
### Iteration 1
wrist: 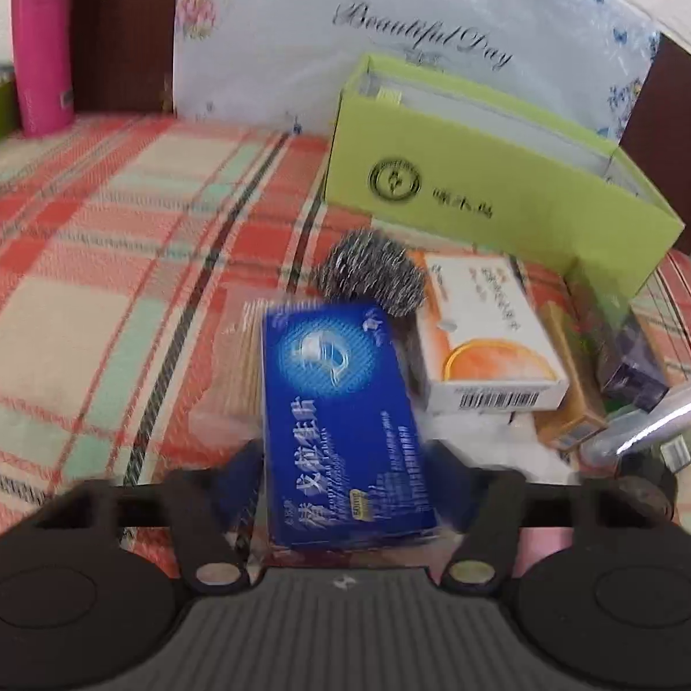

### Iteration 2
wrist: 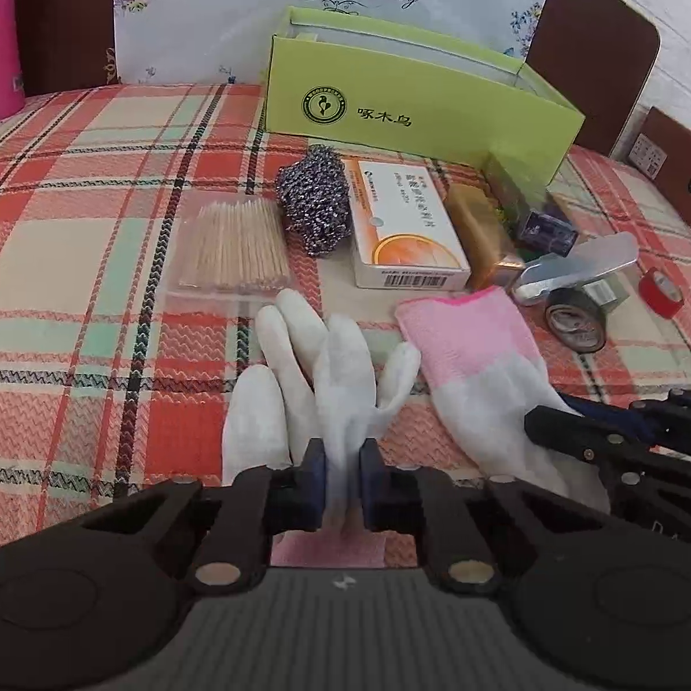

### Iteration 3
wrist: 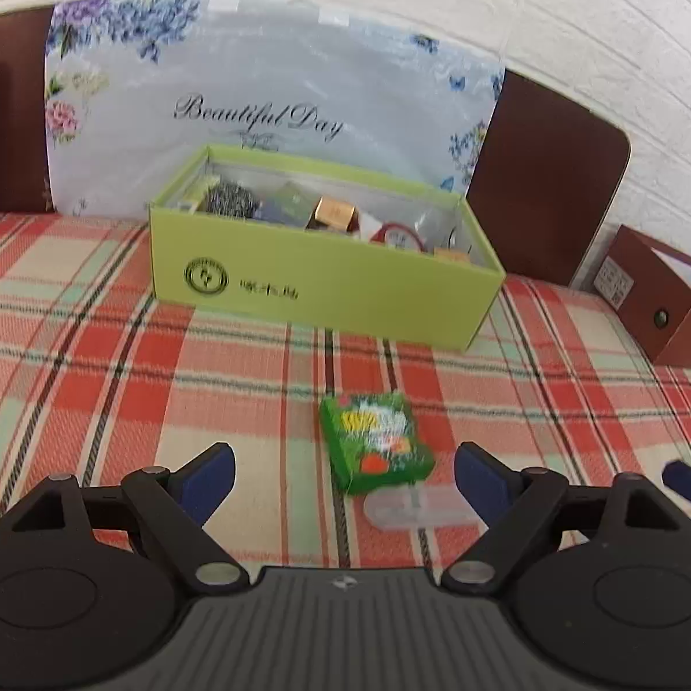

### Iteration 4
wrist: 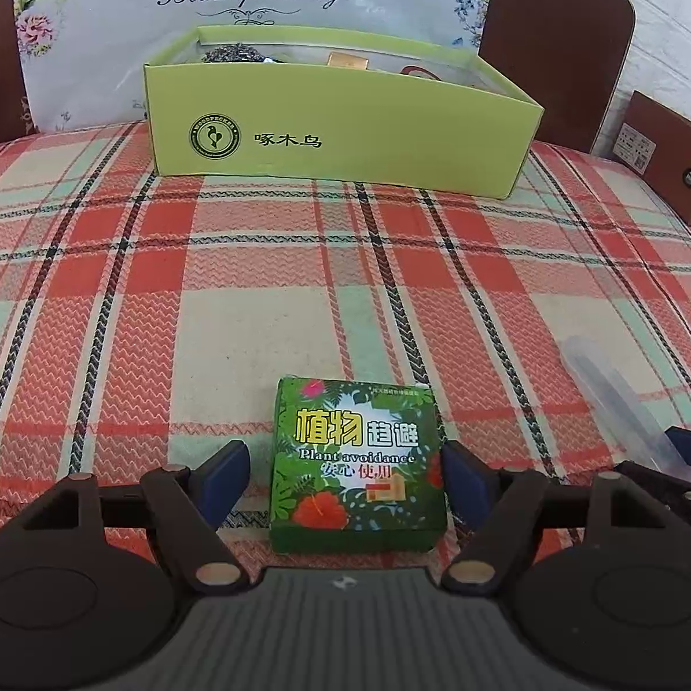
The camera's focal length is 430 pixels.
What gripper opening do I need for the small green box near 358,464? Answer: Probably around 5.6 cm.
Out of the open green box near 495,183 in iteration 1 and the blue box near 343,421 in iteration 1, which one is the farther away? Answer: The open green box is further away.
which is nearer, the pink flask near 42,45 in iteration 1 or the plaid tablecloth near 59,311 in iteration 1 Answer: The plaid tablecloth is nearer.
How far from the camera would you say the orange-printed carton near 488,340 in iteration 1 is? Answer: 19.0 cm.
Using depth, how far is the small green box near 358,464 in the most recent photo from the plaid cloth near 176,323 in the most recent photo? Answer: It's about 11.9 cm.
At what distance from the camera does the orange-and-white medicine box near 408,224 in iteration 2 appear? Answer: 25.2 cm.
